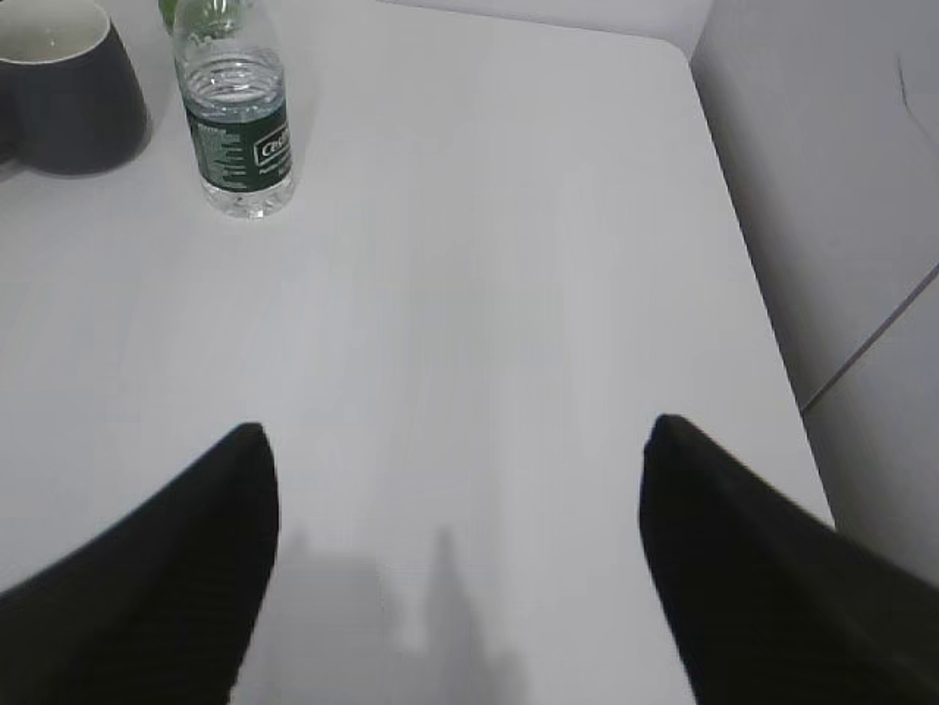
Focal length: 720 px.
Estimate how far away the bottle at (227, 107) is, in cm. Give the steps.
Real span ≈ 5.5 cm
Opposite edges: (187, 112), (285, 101)
Span in pixels = sqrt((285 - 187)^2 + (112 - 101)^2) = 99 px
Depth = focal length * real span / span in pixels = 720 * 5.5 / 99 = 40.0 cm
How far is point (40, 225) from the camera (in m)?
0.44
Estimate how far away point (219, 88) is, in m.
0.40
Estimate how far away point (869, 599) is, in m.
0.07
